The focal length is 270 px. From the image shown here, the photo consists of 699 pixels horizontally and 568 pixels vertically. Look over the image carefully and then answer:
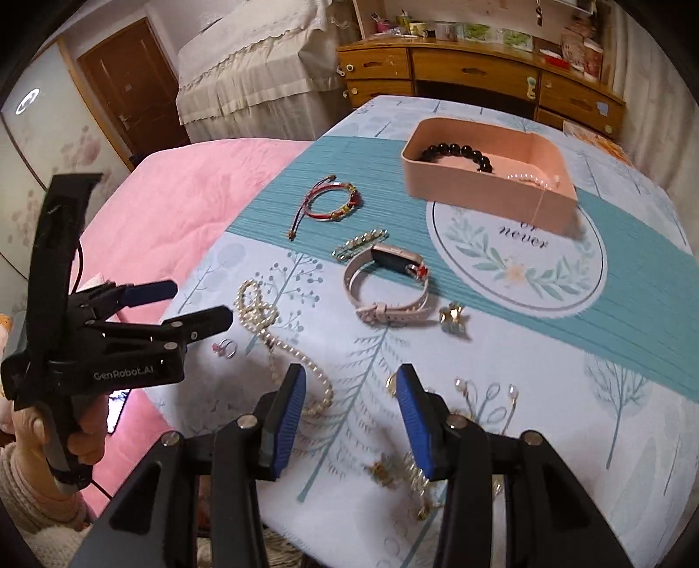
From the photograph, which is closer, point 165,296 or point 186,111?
point 165,296

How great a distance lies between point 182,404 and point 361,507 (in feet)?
0.58

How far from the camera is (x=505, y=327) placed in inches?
6.91

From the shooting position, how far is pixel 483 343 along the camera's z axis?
6.87 inches

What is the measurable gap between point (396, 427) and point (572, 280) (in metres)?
0.20

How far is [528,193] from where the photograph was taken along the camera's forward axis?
0.614ft

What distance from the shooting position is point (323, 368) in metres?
0.19

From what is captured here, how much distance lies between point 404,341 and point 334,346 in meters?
0.05

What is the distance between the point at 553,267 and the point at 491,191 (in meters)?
0.09

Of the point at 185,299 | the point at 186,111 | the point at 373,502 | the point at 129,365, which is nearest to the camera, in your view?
the point at 129,365

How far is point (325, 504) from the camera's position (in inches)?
5.56

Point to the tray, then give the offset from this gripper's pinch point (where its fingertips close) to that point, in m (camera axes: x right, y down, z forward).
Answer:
[481, 192], offset (0.121, -0.138, 0.086)

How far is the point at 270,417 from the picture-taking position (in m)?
0.08

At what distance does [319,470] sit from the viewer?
0.15 metres

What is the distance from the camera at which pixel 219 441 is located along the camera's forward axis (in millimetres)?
63

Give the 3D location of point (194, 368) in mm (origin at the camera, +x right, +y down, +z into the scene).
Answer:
(-147, 63, 215)

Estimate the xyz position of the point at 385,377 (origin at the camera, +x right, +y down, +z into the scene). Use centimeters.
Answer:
(2.4, 5.3, 17.9)

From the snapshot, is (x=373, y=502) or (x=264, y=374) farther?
(x=264, y=374)
